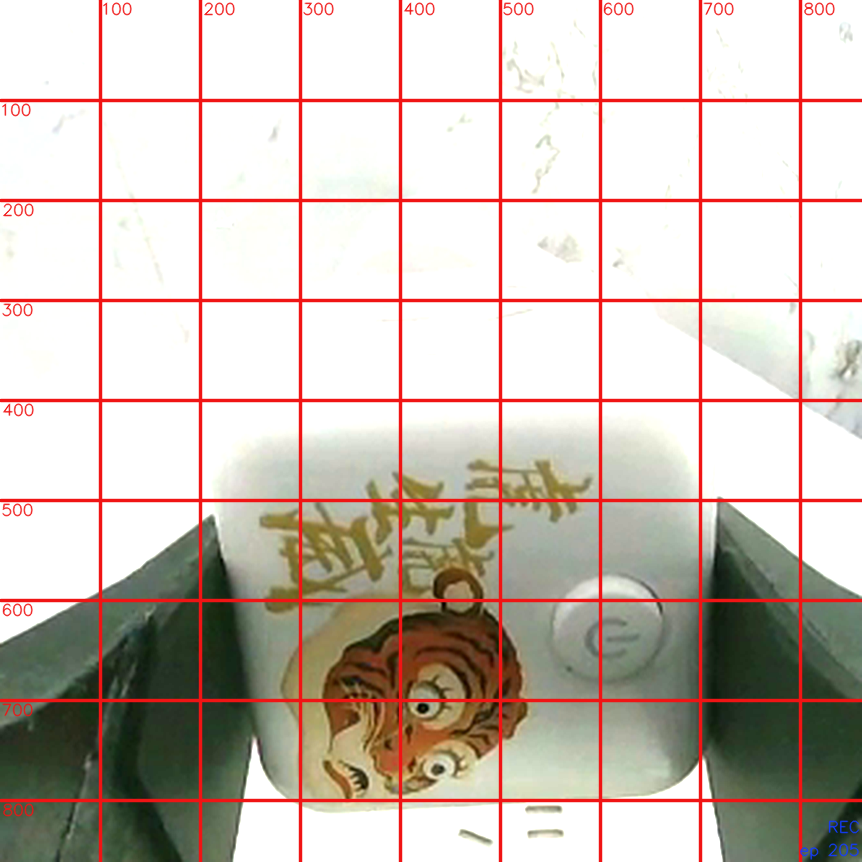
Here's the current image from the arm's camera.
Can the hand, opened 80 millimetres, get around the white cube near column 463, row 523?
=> Yes
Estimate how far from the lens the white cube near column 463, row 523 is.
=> 110 millimetres
